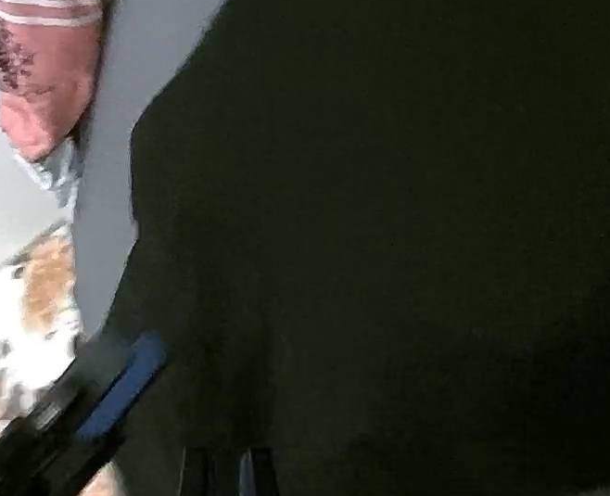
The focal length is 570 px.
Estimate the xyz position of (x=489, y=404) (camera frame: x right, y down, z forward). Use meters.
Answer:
(0.042, 0.034, 0.120)

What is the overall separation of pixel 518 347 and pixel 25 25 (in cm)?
48.6

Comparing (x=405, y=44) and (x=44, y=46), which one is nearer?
(x=405, y=44)

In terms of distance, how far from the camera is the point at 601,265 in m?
0.095

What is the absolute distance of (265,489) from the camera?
10.0 centimetres

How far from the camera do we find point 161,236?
297 millimetres

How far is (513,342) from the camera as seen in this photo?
114 millimetres

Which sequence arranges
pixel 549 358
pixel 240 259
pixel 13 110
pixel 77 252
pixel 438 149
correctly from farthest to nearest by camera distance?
pixel 77 252 → pixel 13 110 → pixel 240 259 → pixel 438 149 → pixel 549 358

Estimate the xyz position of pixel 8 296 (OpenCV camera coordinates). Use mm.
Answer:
(-544, 80, 950)

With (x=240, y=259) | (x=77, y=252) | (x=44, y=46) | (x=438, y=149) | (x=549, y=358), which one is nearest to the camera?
(x=549, y=358)

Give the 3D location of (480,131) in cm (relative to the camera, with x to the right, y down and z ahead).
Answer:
(3.8, -2.5, 11.7)

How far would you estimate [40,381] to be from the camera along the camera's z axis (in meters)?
0.822

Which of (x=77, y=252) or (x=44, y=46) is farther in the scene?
(x=77, y=252)

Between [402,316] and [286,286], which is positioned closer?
[402,316]

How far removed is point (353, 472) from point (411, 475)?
27 mm

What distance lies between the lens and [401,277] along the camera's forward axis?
143 millimetres

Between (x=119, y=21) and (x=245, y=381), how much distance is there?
35.3 cm

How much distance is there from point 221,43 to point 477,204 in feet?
0.457

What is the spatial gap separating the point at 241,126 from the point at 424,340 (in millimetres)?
113

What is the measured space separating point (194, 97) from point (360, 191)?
0.395 ft

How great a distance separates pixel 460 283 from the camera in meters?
0.126

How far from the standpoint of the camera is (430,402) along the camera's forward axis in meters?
0.137

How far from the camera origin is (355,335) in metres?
0.161
